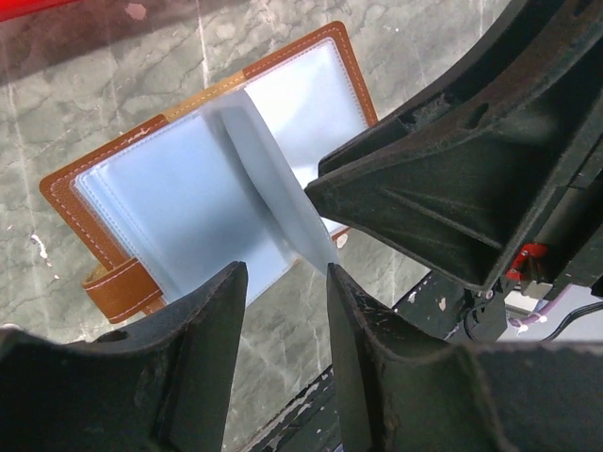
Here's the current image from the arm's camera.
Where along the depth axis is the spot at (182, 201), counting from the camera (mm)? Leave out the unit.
165

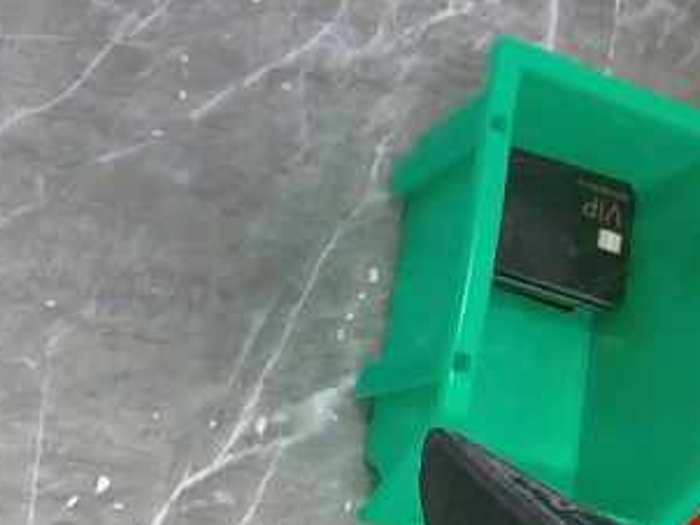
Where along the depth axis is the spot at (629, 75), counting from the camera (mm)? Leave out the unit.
480

